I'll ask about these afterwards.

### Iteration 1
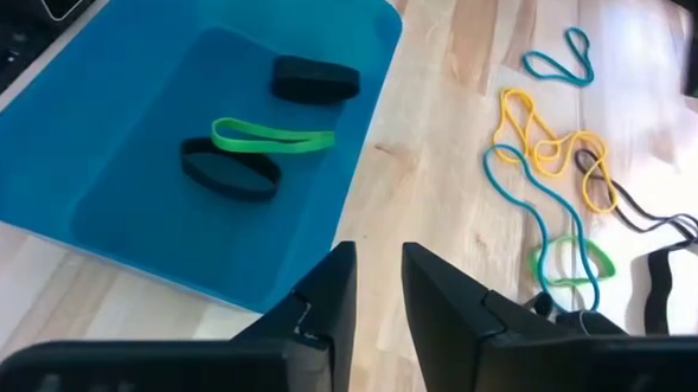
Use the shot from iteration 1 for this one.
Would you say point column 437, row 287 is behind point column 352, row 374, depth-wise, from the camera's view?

No.

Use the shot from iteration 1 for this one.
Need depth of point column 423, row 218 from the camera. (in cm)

I'd estimate 25.2 cm.


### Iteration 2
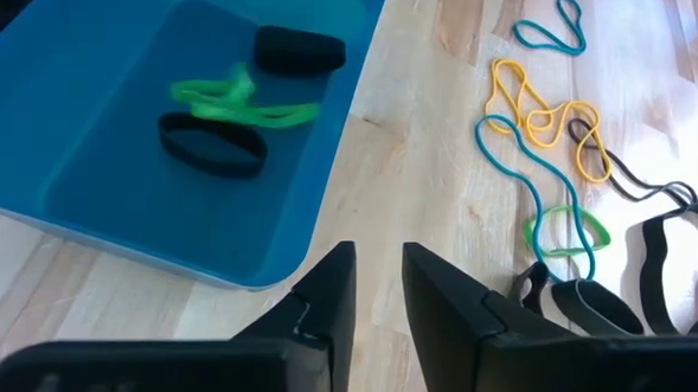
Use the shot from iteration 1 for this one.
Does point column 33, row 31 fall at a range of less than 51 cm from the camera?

Yes.


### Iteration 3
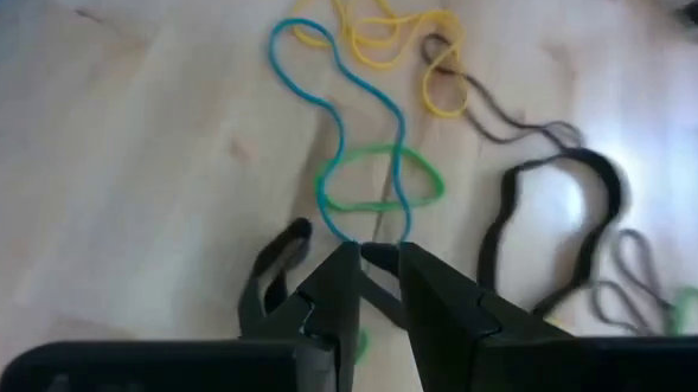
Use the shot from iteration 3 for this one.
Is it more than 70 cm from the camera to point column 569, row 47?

No.

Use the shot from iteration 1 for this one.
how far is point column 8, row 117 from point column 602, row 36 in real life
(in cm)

50.9 cm


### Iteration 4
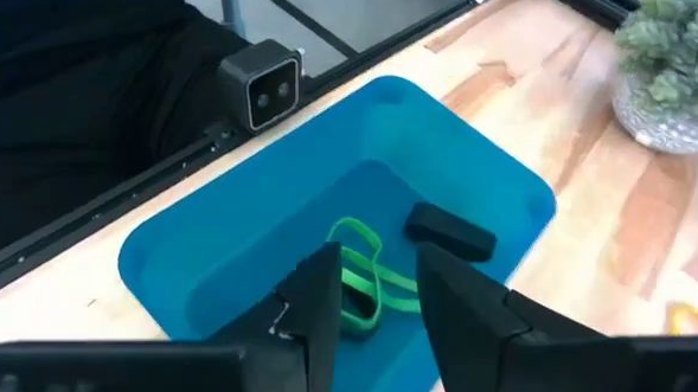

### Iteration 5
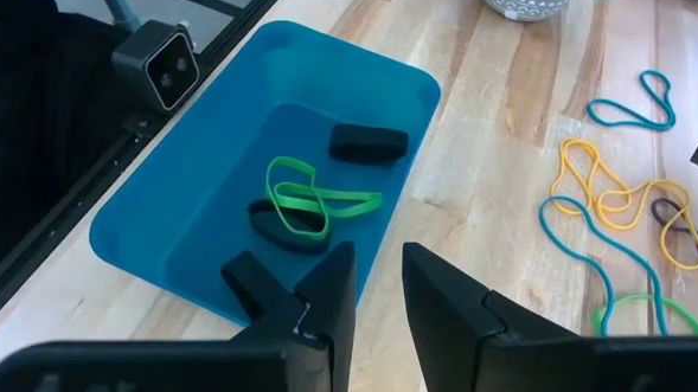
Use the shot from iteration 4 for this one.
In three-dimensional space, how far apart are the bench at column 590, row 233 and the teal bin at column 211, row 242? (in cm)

Just about 26.3 cm.

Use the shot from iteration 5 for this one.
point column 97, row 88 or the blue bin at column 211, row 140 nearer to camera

The blue bin at column 211, row 140 is closer to the camera.

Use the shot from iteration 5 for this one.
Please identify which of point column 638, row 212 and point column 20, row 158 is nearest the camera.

Looks like point column 638, row 212.

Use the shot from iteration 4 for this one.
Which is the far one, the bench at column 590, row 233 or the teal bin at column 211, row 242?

The bench, by depth.

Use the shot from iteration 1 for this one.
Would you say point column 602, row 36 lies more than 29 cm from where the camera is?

Yes.

